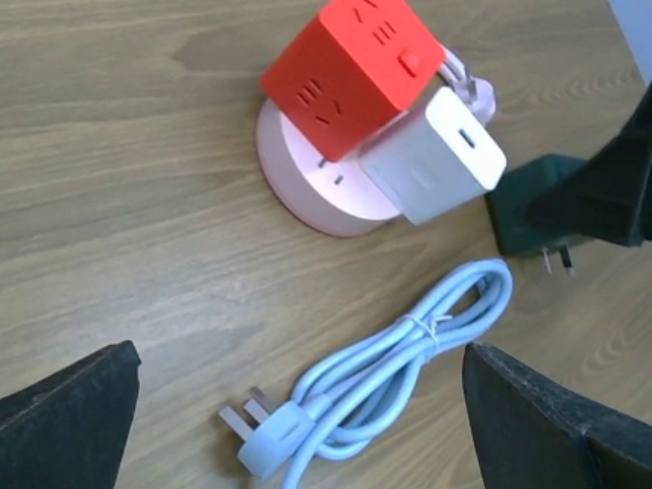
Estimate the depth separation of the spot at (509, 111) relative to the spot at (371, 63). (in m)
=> around 0.216 meters
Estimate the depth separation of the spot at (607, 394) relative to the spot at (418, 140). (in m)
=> around 0.150 meters
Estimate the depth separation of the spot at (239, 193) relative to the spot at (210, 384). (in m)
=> around 0.045 meters
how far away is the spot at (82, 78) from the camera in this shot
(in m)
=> around 0.293 meters
